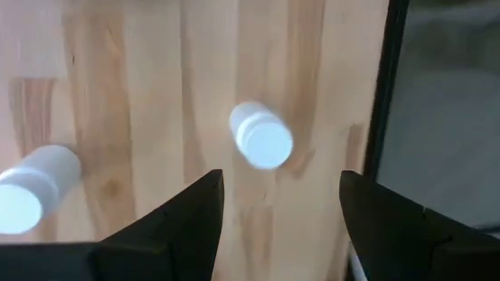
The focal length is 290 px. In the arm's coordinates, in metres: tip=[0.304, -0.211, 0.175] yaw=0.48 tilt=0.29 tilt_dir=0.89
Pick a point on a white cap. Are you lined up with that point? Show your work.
White cap: at (263, 136)
Going straight down, the gripper lands at: (217, 110)
Gap right in the picture ≈ 0.022 m
Gap up in the picture ≈ -0.008 m
Picture right, in the arm's axes = (cos(yaw), sin(yaw)) = (cos(0.48), sin(0.48)) = (0.887, 0.462)
Picture up, in the arm's axes = (-sin(yaw), cos(yaw)) = (-0.462, 0.887)
Move = gap right * picture right + gap up * picture up = 0.022 * (0.887, 0.462) + (-0.008) * (-0.462, 0.887) = (0.023, 0.003) m
Goal = tip + move = (0.304, -0.211) + (0.023, 0.003) = (0.327, -0.208) m
Distance to move = sqrt(0.023^2 + 0.003^2) = 0.023 m
Lined up (within 0.02 m)? 0.023 >= 0.02, so no
